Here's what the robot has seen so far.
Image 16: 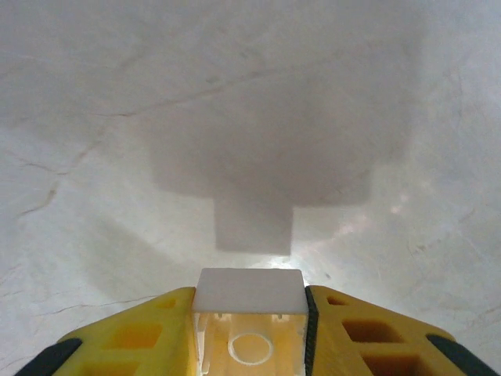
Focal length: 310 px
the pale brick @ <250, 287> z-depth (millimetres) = 90
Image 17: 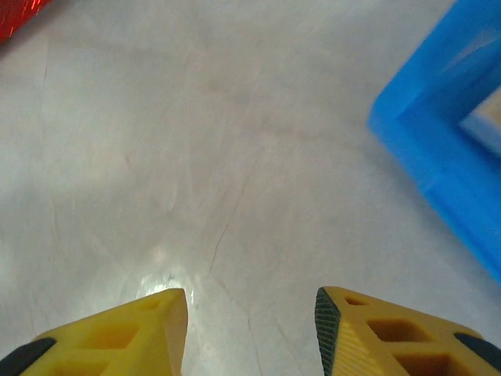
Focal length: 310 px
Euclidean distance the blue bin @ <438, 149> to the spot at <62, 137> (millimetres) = 252
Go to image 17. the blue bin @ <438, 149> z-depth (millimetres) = 119
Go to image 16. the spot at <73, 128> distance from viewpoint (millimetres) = 124
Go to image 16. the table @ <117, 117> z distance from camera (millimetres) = 121
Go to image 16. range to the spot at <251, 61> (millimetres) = 110
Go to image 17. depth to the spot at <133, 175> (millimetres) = 218
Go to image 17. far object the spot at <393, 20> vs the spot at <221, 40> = spot at <221, 40>
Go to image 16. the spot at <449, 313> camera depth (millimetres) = 130
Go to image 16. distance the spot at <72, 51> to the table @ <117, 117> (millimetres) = 29
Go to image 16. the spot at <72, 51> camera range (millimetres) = 115
